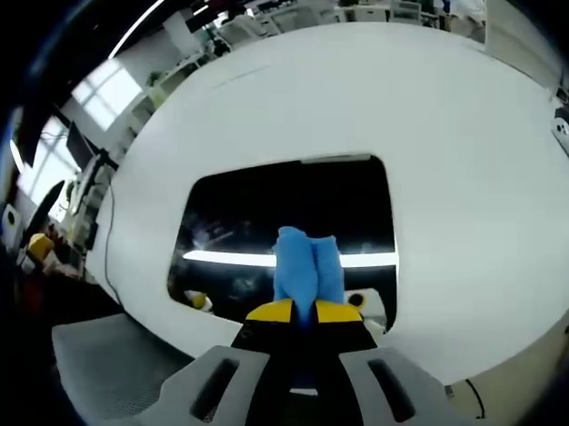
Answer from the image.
<question>What is the direct line distance between the spot at pixel 400,312 and the spot at pixel 146,244? (in cm) Digits only.</question>
<answer>31.9</answer>
<question>What's the camera depth reading for the spot at pixel 400,312? (in cm) Digits only.</question>
<answer>10.2</answer>
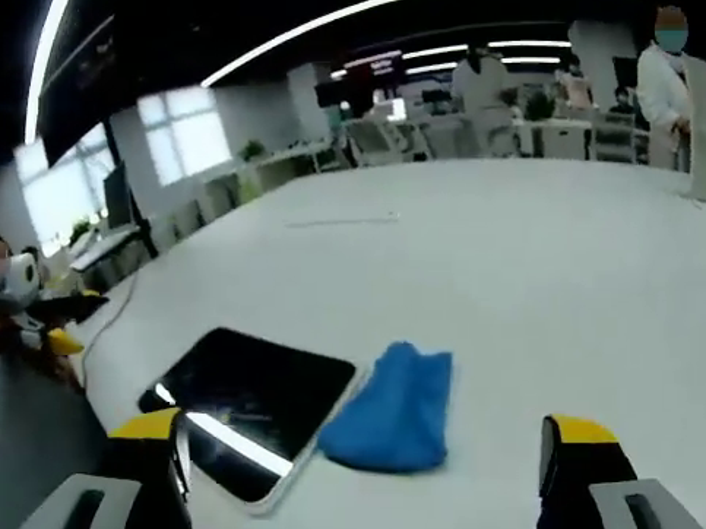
<question>What is the direct line distance between the spot at pixel 488,271 and the spot at pixel 237,513? (in cm) Digits only.</question>
<answer>37.1</answer>
<question>What's the camera depth reading for the spot at pixel 162,361? (in cm) Digits only.</question>
<answer>34.0</answer>
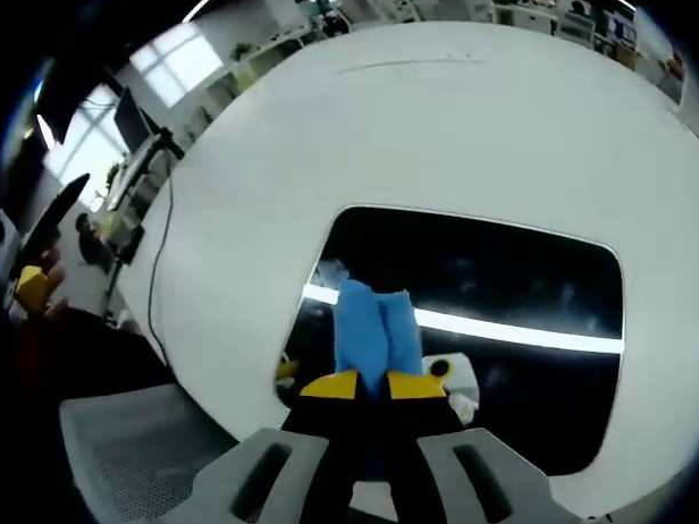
<question>What is the direct line distance between the white table at pixel 461,135 and the blue cloth at pixel 375,331? (in cm) Digits only.</question>
<answer>20.0</answer>
<question>What's the camera depth reading for the white table at pixel 461,135? (in cm) Digits only.</question>
<answer>19.0</answer>
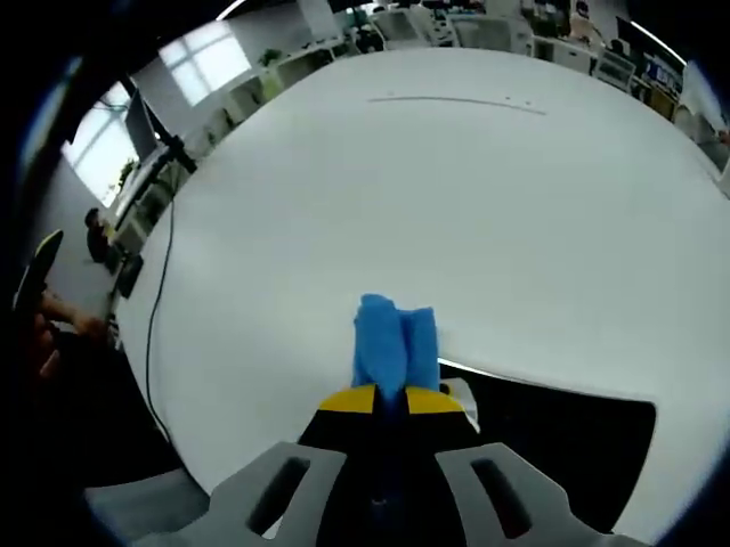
<question>What is the direct line distance between the blue cloth at pixel 394,342 and the white desk at pixel 456,194? (in cm) Digits only.</question>
<answer>14.4</answer>
<question>What's the camera depth reading for the blue cloth at pixel 394,342? (in cm) Digits only.</question>
<answer>11.0</answer>
